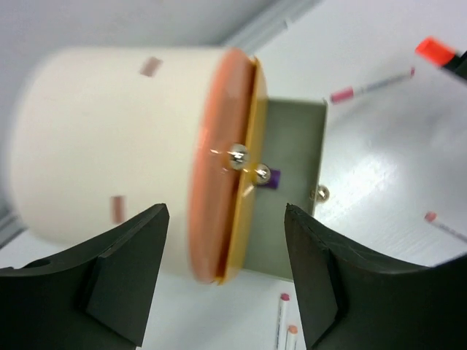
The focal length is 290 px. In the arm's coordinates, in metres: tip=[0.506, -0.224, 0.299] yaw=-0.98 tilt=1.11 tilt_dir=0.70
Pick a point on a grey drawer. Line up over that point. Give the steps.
Grey drawer: pixel (274, 226)
Going straight down, the gripper lands at: (268, 230)
Error right in the image ≈ 0.008 m
Error up in the image ≈ 0.005 m
Image right, in the arm's axes = (cos(yaw), sin(yaw)) = (cos(-0.98), sin(-0.98)) = (0.557, -0.830)
Image up, in the arm's axes = (-sin(yaw), cos(yaw)) = (0.830, 0.557)
Move = error right * image right + error up * image up = 0.008 * (0.557, -0.830) + 0.005 * (0.830, 0.557) = (0.009, -0.004) m
Target = tip + move = (0.506, -0.224) + (0.009, -0.004) = (0.515, -0.228) m
Length of the move = sqrt(0.009^2 + (-0.004)^2) = 0.010 m
Already lined up (within 0.02 m)? 0.010 < 0.02, so yes
